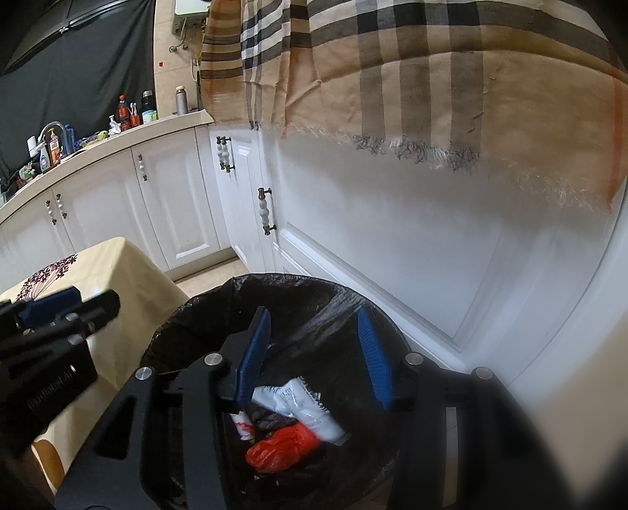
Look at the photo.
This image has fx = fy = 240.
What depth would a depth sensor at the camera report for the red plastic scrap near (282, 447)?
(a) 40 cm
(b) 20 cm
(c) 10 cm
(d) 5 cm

b

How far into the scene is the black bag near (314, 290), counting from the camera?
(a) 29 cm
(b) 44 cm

a

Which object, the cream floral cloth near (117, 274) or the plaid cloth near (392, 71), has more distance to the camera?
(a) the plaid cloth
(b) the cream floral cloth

b

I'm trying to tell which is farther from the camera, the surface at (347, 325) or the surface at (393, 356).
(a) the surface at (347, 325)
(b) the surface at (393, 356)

a

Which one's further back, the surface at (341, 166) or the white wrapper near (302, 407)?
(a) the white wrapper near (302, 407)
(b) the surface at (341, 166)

b

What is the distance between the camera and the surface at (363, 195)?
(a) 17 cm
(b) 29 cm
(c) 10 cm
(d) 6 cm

b

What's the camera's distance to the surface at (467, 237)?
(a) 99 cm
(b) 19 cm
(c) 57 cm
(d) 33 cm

b

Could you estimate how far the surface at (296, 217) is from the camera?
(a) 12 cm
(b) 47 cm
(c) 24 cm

b

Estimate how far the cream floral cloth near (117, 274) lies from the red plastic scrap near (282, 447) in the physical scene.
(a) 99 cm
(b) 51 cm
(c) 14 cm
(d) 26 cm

d

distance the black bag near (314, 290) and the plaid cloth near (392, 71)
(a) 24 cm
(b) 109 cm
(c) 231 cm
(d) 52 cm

a

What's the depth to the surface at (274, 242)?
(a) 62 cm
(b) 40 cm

a

